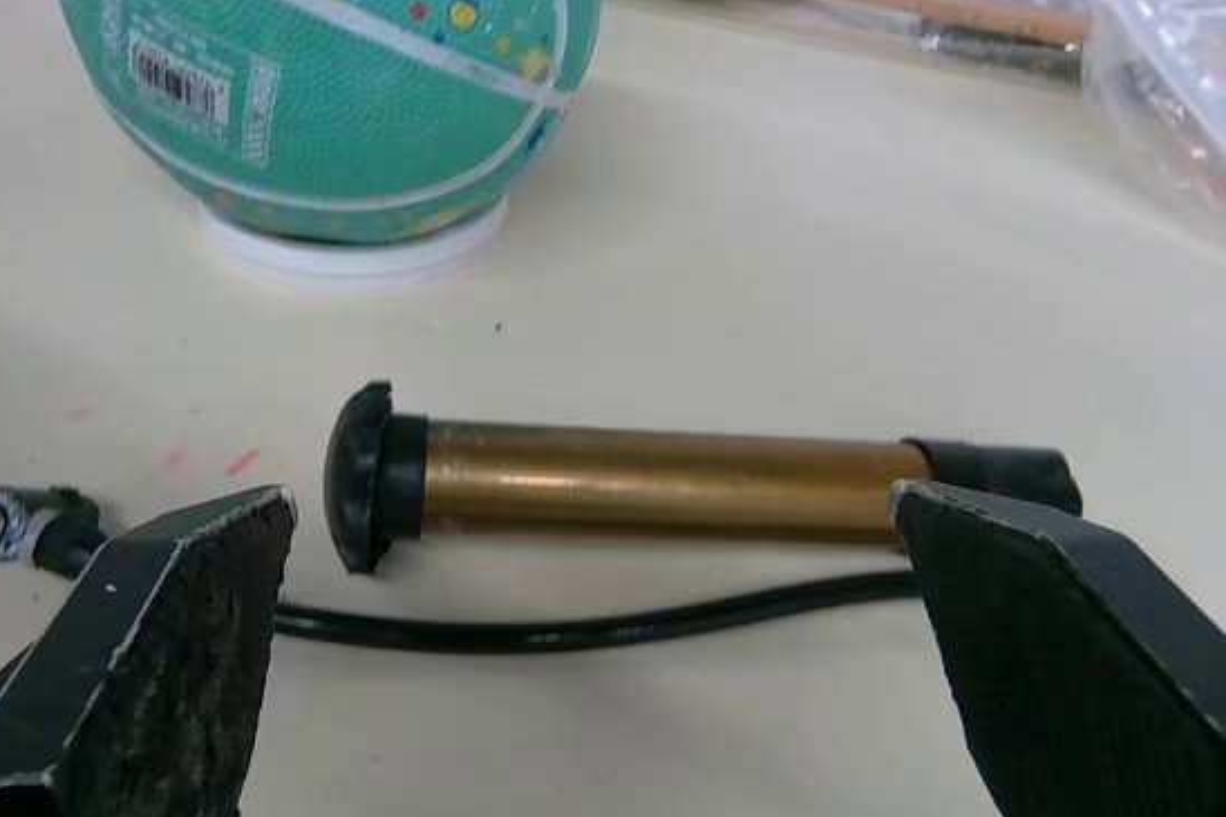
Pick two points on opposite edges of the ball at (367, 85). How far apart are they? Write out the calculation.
Real size ≈ 15.0 cm
Endpoints: (95, 85), (578, 85)
Size in the image = 578 - 95 = 483 px
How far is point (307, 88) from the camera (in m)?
0.237
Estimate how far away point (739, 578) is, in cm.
23.7
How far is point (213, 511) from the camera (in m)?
0.086
